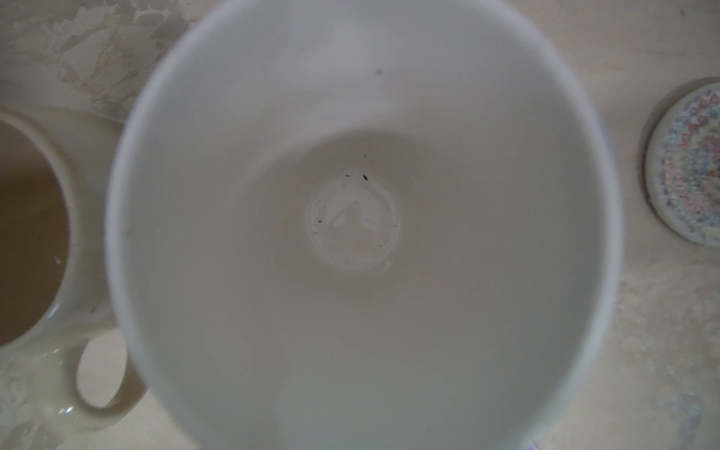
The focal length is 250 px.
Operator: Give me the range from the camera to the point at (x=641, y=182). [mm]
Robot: 178
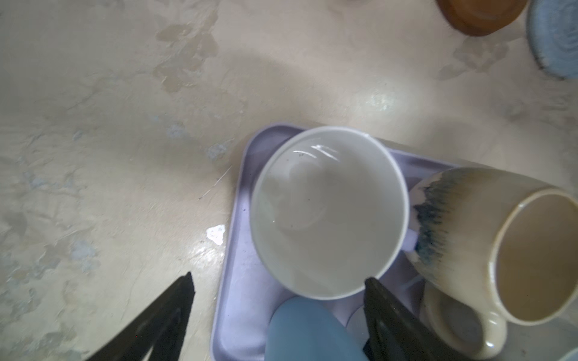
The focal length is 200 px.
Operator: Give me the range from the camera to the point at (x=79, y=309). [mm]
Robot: 172
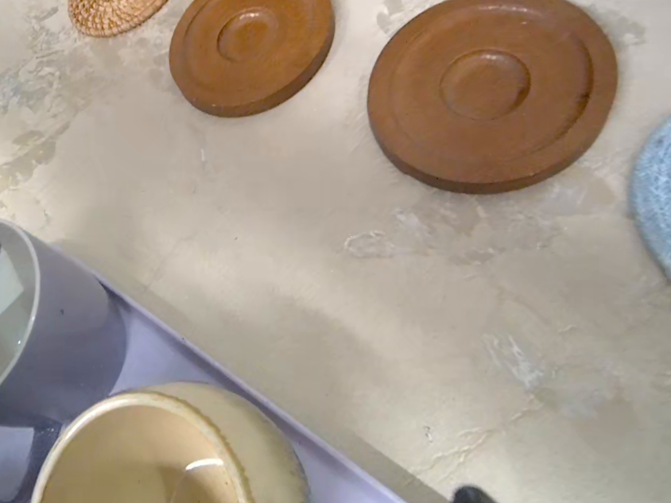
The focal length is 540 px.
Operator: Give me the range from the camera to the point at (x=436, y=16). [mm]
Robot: 316
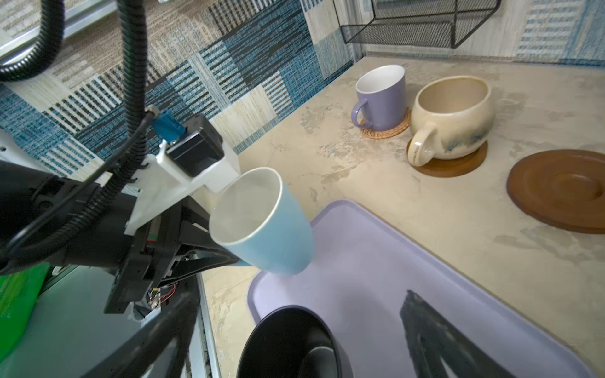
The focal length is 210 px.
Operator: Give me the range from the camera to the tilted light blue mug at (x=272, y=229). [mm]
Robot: 185
